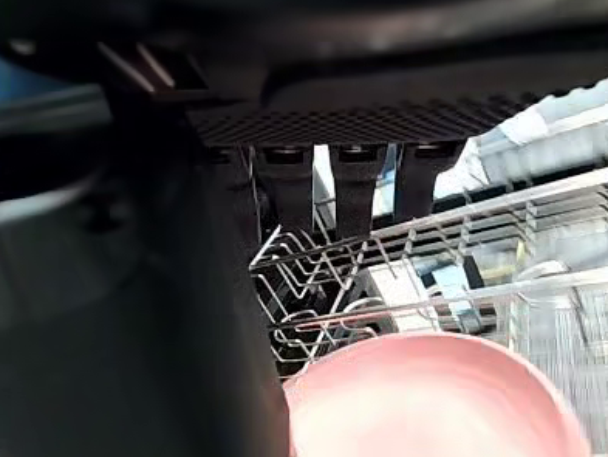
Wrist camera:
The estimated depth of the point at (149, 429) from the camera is 5.3 cm.
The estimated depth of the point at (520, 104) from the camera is 6.7 cm.
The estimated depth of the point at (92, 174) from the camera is 4.8 cm.
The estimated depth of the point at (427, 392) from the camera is 28.7 cm.
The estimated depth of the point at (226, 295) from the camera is 6.1 cm.
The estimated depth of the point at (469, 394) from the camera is 27.3 cm.
